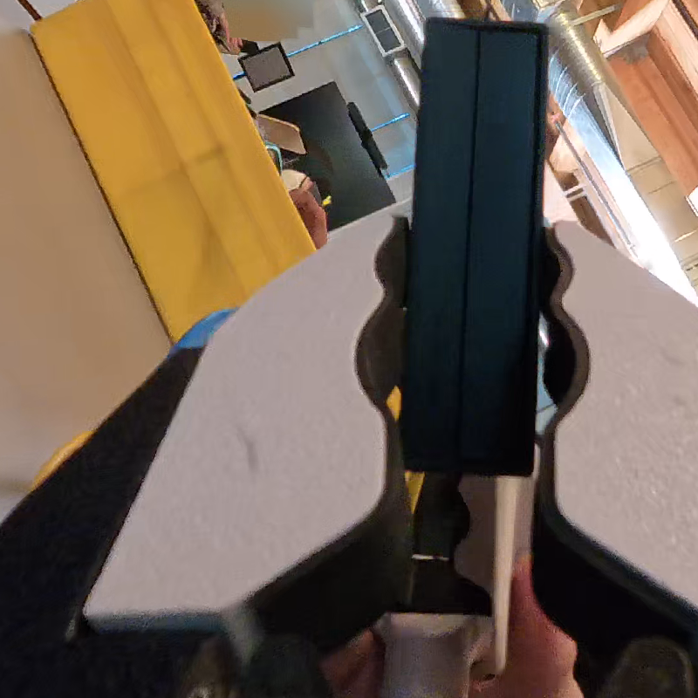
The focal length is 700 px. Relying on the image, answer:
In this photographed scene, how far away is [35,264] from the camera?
0.310m

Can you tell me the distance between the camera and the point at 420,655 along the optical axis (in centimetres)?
21.9

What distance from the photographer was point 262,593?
0.224ft

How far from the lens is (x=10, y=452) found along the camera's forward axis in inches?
8.87

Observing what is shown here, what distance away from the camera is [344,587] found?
0.238ft

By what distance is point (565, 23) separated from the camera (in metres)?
3.808

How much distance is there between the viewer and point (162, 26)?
1.525 ft

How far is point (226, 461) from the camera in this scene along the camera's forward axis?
8.2cm

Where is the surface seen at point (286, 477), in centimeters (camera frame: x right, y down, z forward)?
(-0.5, 1.3, 7.9)

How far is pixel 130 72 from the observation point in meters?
0.467
